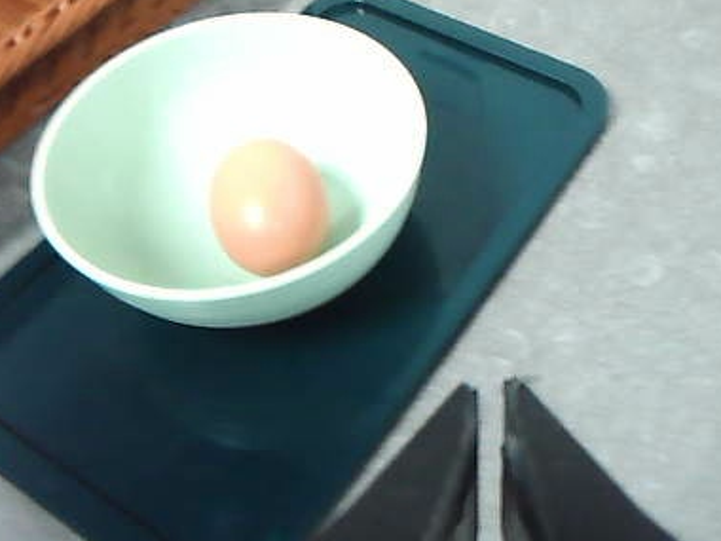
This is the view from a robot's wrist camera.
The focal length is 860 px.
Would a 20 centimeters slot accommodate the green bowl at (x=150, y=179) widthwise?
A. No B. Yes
B
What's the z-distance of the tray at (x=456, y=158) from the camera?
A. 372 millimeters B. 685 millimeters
A
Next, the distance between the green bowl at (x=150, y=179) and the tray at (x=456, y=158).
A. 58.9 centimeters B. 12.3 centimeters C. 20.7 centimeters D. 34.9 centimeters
B
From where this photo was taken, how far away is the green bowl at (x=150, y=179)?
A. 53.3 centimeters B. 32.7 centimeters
B
